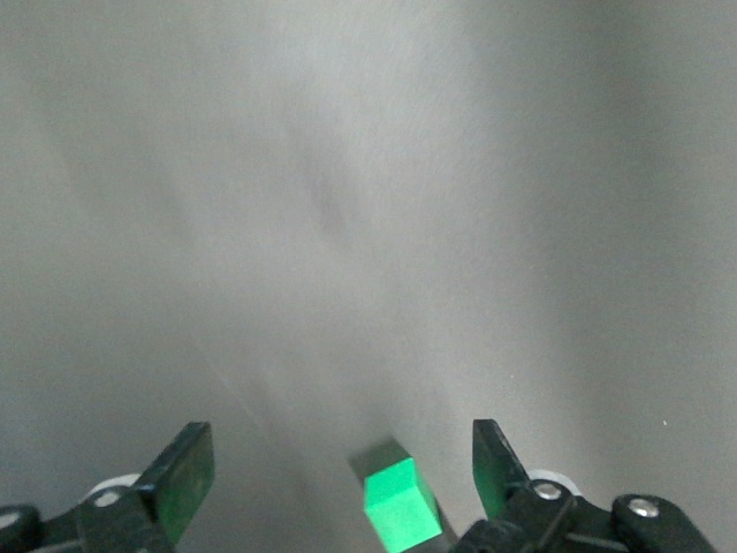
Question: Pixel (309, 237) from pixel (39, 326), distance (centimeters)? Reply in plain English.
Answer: The actual distance between pixel (309, 237) and pixel (39, 326) is close to 18.4 cm.

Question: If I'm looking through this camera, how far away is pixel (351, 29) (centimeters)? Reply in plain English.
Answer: The depth of pixel (351, 29) is 25.9 cm.

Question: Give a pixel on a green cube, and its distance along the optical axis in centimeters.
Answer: (401, 502), 26.9 cm

